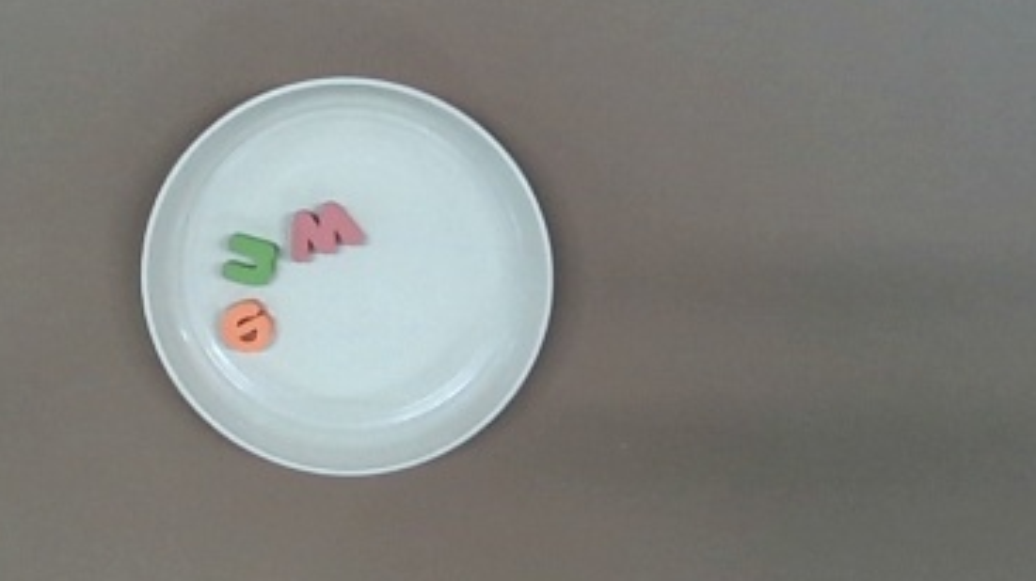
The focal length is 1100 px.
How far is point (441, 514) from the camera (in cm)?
58.4
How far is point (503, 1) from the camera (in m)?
0.516
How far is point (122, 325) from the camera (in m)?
0.559
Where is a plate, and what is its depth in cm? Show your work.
Position in the image: (371, 320)
Edges: (142, 277), (551, 277)
Size in the image = 551 - 142 = 409 px
True size ≈ 19.8 cm
Depth = focal length * true size / size in the image = 1100 * 19.8 / 409 = 53.3 cm
